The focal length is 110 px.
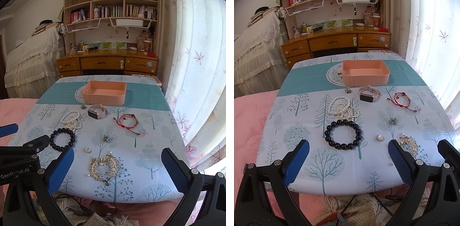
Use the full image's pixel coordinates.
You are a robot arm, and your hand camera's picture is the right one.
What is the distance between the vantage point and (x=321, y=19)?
1018mm

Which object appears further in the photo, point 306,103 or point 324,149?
point 306,103

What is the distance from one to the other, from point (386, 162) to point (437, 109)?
272mm

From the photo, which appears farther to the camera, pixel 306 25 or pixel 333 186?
pixel 306 25

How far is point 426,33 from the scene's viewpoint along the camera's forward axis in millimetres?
367

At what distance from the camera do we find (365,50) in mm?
944

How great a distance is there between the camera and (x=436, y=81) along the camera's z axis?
0.403 metres

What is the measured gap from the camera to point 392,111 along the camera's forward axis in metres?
0.297

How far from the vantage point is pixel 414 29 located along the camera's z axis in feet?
1.525

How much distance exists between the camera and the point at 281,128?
0.291 metres

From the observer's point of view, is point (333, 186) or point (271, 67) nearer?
point (333, 186)

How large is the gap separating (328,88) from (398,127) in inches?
10.60

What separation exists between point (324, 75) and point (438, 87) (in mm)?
588

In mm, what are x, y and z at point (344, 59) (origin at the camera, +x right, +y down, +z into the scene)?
(-16, -290, 527)

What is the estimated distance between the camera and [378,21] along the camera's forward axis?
826 millimetres

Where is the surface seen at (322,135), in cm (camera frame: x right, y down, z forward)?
(-6.4, 5.8, 27.1)

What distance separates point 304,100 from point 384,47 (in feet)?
3.237

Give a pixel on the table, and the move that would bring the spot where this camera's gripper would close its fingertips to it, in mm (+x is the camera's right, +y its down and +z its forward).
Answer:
[270, 132], offset (-255, 36, 152)

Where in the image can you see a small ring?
(417, 108)
